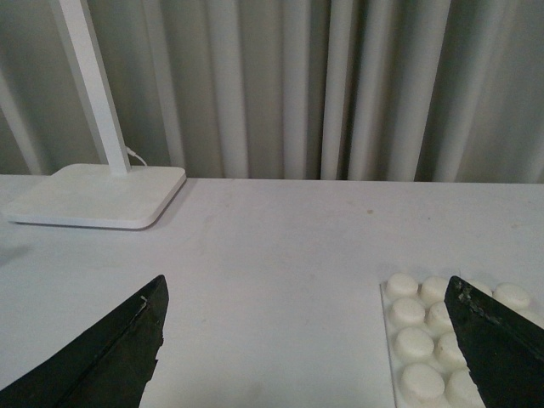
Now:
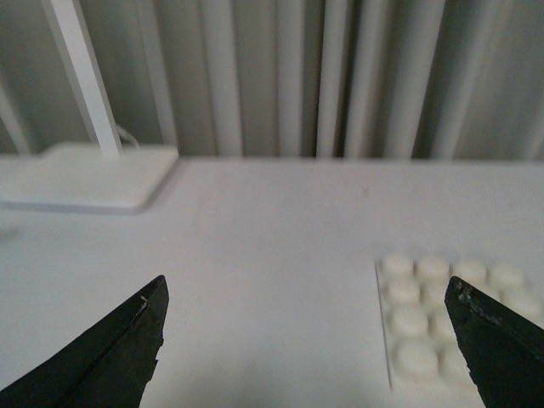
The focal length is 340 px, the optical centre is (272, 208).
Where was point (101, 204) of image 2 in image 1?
[108, 222]
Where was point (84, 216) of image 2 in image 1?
[91, 234]
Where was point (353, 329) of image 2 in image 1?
[357, 350]
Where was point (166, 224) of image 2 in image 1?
[171, 243]
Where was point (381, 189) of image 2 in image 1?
[385, 211]
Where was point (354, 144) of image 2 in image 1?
[357, 167]
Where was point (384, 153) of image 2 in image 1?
[387, 176]
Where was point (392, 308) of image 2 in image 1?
[397, 331]
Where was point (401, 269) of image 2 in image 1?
[406, 290]
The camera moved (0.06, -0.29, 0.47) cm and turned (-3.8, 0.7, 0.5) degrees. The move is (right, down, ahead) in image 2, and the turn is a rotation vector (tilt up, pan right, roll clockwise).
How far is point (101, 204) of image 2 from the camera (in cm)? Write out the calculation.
Match in image 1: (108, 222)
Lens distortion: small
With the camera's turn undone = (108, 222) rotated by (3.8, -0.7, -0.5) degrees = (103, 201)
Disparity in y = 201 − 204 = -3 px, too small to triangulate
Depth by eye ≈ 42.6 cm
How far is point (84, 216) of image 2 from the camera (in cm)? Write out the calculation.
Match in image 1: (91, 234)
Lens distortion: small
With the camera's turn undone = (91, 234) rotated by (3.8, -0.7, -0.5) degrees = (86, 213)
Disparity in y = 213 − 216 = -3 px, too small to triangulate
Depth by eye ≈ 42.7 cm
